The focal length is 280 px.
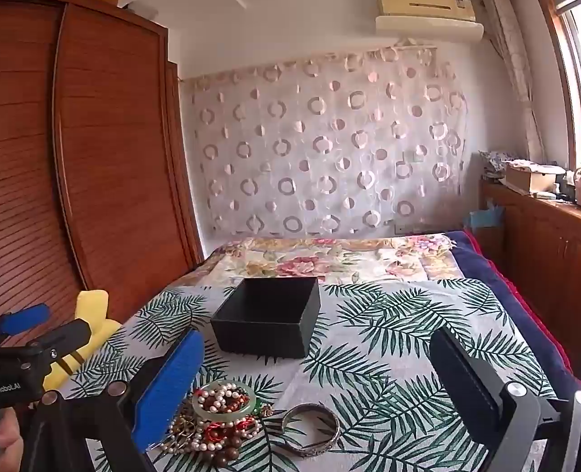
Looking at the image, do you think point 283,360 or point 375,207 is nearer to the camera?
point 283,360

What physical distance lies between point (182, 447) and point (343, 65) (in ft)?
7.753

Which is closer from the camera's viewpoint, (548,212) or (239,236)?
(548,212)

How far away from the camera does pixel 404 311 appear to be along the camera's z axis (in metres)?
0.394

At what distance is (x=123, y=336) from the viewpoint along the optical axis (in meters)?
0.433

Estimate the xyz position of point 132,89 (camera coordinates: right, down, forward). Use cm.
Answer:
(-78.0, -71.4, 105.3)

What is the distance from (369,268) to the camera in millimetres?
1232

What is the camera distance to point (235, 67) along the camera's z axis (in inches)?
81.52

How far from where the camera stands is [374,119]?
196.6 centimetres

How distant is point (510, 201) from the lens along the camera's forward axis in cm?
141.6

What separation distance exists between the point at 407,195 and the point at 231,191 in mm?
1488

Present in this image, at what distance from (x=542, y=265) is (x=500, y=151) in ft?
3.852

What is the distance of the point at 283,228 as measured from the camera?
2.397 m

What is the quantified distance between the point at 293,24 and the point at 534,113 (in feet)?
6.733

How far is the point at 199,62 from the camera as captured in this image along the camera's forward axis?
2108 millimetres

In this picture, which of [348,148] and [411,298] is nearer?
[411,298]

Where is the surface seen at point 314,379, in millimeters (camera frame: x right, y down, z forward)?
(26, 170, 299)
